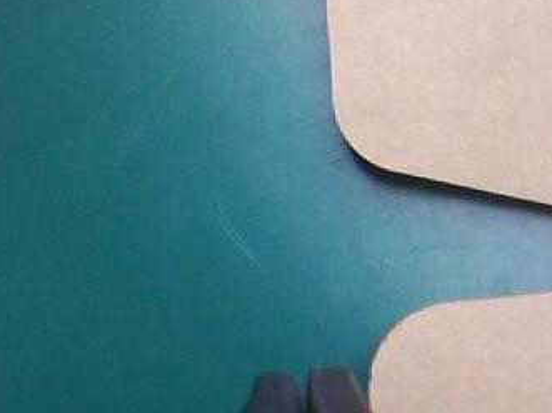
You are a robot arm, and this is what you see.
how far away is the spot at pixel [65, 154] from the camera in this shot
21.2 cm.
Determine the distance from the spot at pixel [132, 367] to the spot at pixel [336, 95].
8.2 cm.
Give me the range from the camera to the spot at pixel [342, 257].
19.4 cm.
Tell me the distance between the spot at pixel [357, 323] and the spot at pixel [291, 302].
1.7 cm.
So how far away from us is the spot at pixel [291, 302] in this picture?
19.4 cm.
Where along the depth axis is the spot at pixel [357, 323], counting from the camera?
19.0 cm.
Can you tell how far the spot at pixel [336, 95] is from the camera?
19.8 cm.
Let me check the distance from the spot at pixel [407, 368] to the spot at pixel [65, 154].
10.1 cm.
